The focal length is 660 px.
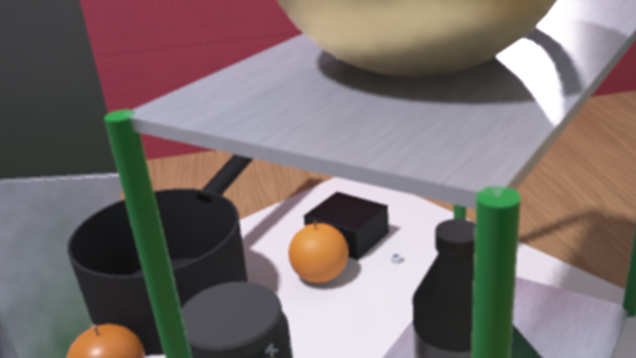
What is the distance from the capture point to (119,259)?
0.747 meters

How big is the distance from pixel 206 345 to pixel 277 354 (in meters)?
0.052

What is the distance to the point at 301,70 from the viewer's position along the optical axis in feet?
1.110

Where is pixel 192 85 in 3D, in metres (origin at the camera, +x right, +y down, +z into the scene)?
(-0.063, -0.047, 0.332)

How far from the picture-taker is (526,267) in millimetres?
713

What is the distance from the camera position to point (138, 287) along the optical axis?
1.972 feet

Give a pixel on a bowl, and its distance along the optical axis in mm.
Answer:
(423, 0), 259 mm

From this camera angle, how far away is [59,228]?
4.897 feet

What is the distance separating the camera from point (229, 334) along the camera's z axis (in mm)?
468

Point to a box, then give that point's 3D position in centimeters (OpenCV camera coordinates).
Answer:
[353,221], at (4.0, 4.9, 75.5)

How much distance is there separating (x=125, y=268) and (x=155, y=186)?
234 millimetres

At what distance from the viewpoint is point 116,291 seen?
60.7 centimetres

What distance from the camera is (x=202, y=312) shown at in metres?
0.493

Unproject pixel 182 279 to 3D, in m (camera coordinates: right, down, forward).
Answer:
(-0.125, 0.093, 0.610)

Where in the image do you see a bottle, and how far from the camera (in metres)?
[444, 345], 0.438 metres
